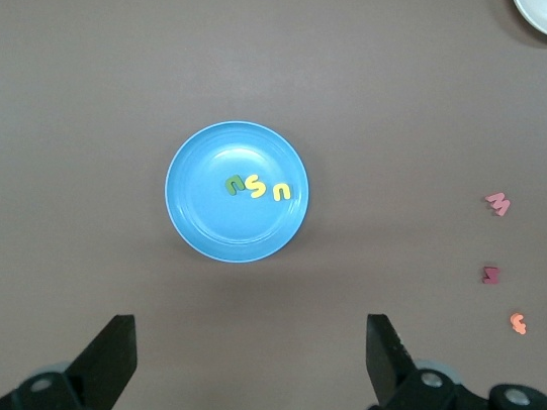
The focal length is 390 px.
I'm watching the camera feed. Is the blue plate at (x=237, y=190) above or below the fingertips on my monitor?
Above
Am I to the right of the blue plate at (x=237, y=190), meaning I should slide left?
Yes
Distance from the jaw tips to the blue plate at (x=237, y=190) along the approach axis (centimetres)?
Approx. 39.4 cm
